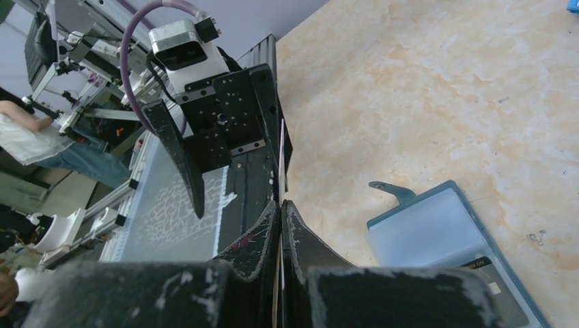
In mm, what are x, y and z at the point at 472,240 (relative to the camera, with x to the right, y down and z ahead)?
(163, 67, 261)

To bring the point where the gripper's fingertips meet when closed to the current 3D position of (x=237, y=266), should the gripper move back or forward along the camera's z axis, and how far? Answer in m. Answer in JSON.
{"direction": "back", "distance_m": 0.078}

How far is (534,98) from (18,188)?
5067mm

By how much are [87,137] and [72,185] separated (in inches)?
61.62

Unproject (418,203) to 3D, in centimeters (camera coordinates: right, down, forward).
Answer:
(13.2, 3.9, 30.3)

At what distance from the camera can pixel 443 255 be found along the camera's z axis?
0.270m

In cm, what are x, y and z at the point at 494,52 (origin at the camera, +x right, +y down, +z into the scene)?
(25.1, -13.9, 35.8)

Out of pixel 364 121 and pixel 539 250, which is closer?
pixel 539 250

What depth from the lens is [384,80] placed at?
1.486ft

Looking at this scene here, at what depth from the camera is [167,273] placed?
3.3 cm

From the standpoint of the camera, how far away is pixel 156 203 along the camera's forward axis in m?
0.729

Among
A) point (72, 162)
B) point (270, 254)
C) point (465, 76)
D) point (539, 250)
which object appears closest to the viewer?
point (270, 254)

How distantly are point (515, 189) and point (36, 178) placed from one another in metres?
5.125

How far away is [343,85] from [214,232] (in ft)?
1.118

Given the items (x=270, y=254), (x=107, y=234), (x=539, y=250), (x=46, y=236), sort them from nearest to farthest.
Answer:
(x=270, y=254)
(x=539, y=250)
(x=107, y=234)
(x=46, y=236)

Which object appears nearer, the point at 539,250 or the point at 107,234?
the point at 539,250

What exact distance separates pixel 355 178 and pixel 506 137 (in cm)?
17.1

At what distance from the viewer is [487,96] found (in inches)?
13.18

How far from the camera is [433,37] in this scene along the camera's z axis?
1.425ft

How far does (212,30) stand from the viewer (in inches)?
10.81

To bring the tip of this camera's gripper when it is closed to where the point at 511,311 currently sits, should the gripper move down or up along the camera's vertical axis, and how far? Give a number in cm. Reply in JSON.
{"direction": "down", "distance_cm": 9.0}

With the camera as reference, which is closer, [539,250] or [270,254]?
[270,254]

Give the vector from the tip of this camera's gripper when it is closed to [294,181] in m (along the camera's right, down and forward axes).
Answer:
(0.012, 0.004, 0.318)

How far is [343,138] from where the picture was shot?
0.448 metres

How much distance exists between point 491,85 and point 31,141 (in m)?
3.210

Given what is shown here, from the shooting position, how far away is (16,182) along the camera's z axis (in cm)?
372.8

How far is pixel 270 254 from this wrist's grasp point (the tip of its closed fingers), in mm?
65
